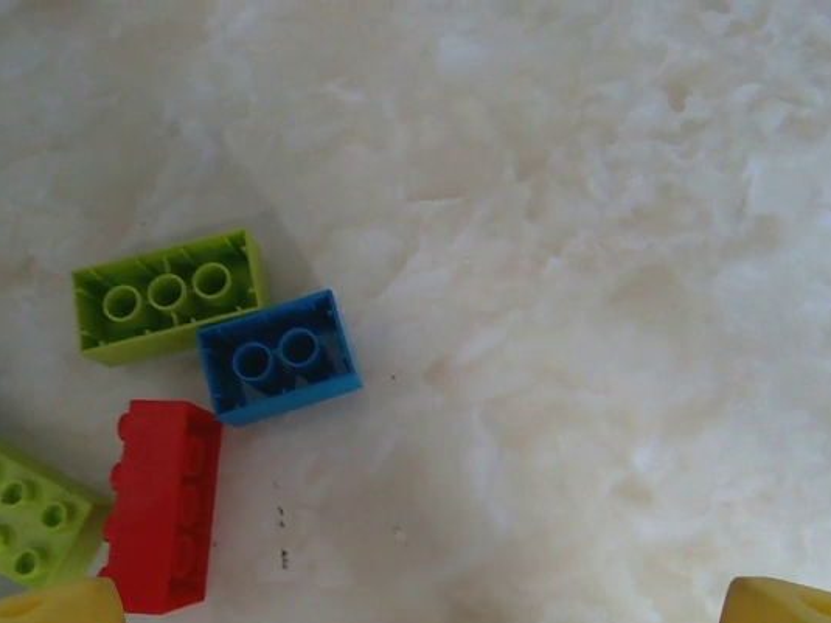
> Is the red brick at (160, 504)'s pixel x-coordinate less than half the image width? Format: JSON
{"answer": "yes"}
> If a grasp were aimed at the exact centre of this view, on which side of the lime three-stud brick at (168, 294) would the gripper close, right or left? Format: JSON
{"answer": "right"}
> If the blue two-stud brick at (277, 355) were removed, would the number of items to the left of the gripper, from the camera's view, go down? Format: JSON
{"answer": "yes"}
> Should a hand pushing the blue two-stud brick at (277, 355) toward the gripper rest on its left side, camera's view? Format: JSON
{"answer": "yes"}
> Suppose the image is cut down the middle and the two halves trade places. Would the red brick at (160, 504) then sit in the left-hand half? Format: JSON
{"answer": "no"}
